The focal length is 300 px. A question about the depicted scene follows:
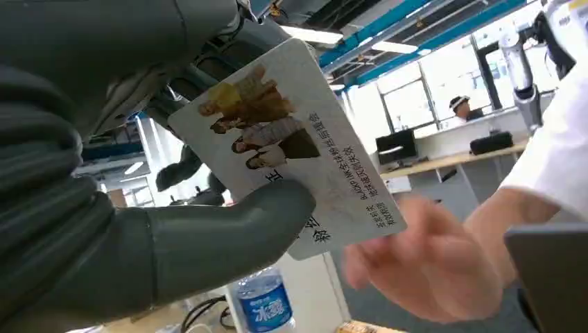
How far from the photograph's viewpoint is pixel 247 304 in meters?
0.365

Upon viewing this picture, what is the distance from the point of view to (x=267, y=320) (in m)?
0.366

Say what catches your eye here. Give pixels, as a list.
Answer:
- card [291, 139]
